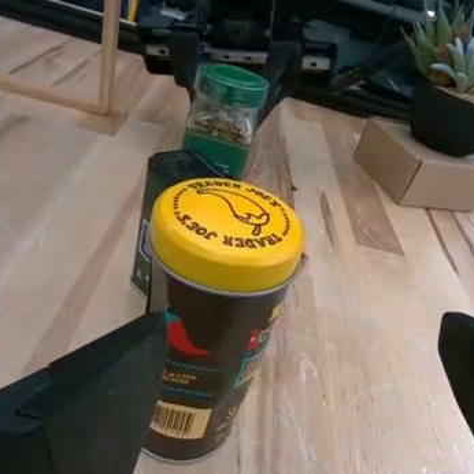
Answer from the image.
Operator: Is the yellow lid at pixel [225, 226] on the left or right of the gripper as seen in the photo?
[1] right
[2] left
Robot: [2] left
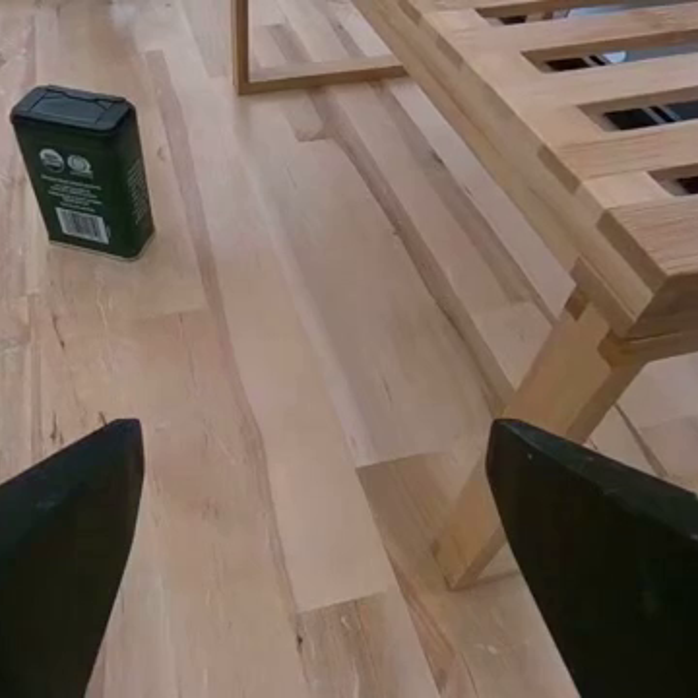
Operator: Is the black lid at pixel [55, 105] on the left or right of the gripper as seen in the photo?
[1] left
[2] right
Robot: [1] left
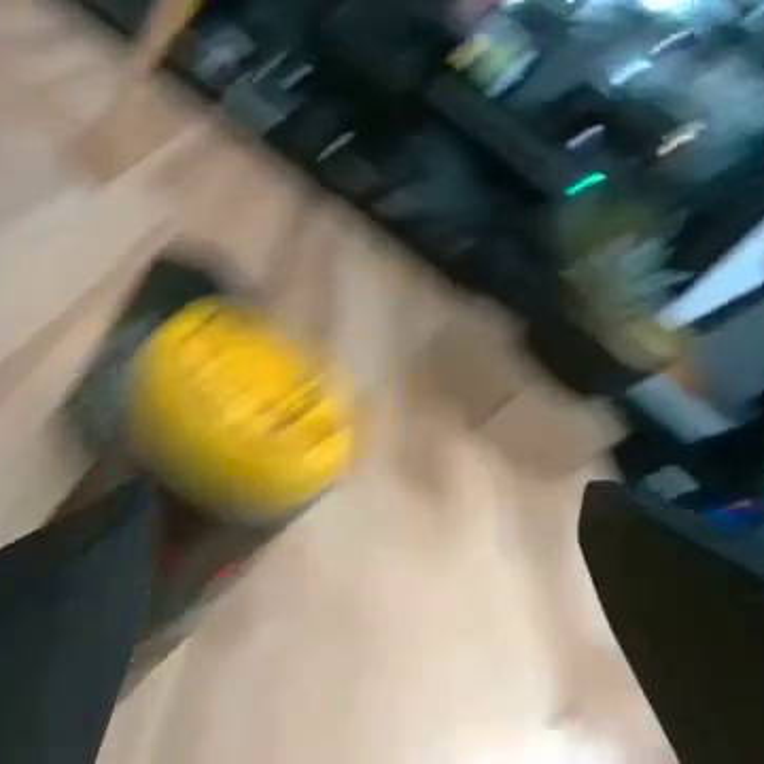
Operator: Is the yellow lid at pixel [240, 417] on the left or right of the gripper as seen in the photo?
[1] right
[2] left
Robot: [2] left
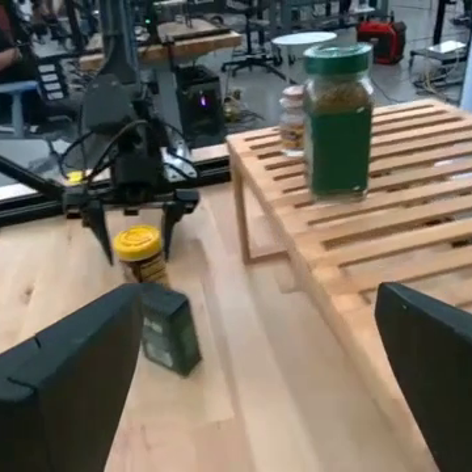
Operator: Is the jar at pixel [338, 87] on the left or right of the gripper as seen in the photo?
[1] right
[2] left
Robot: [1] right
